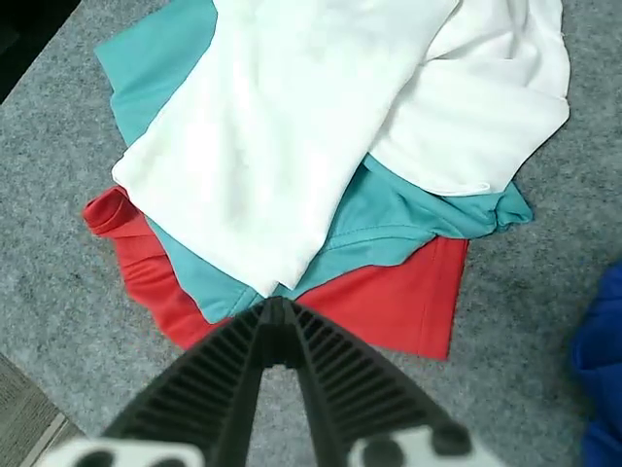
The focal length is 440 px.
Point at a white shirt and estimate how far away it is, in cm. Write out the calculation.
Pixel: (291, 127)
Opposite edges: (129, 147), (535, 147)
Apparent span = 535 - 129 = 406 px
Actual span ≈ 25.2 cm
Distance = focal length × actual span / apparent span = 440 × 25.2 / 406 = 27.3 cm
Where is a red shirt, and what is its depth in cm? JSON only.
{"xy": [389, 305], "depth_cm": 28.0}
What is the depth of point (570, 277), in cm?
26.7
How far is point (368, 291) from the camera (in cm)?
28.4
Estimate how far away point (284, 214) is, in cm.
27.7
